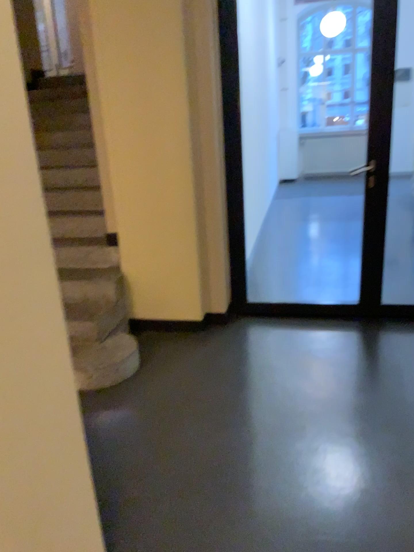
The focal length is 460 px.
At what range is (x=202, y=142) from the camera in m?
2.95

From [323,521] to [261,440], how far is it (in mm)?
515

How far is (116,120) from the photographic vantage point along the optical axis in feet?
9.59

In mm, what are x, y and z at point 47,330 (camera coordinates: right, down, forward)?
(-353, 134, 1030)

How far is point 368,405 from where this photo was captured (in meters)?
2.37

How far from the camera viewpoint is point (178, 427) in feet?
7.48

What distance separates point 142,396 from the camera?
2551 mm

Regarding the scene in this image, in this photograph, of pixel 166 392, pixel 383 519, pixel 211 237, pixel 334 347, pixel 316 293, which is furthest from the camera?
pixel 316 293

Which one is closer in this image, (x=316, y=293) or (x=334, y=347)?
(x=334, y=347)

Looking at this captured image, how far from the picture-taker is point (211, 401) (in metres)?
2.48

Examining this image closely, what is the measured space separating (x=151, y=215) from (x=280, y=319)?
1220 millimetres

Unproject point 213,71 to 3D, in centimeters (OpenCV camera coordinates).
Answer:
(4, -121, 281)

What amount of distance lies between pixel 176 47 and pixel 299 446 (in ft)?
7.45

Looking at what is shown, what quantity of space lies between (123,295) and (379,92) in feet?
6.84

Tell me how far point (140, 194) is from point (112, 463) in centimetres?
165

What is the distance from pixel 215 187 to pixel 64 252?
1209mm

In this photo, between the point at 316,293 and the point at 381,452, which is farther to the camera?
the point at 316,293

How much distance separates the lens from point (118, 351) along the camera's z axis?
2.76 meters

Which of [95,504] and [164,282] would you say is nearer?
[95,504]

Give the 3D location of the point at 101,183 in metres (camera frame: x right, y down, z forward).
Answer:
(-0.71, -0.59, 3.15)

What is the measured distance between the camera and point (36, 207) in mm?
988

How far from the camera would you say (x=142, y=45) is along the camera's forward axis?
2727mm

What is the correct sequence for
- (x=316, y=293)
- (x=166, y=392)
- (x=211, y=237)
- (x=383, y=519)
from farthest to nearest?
(x=316, y=293)
(x=211, y=237)
(x=166, y=392)
(x=383, y=519)
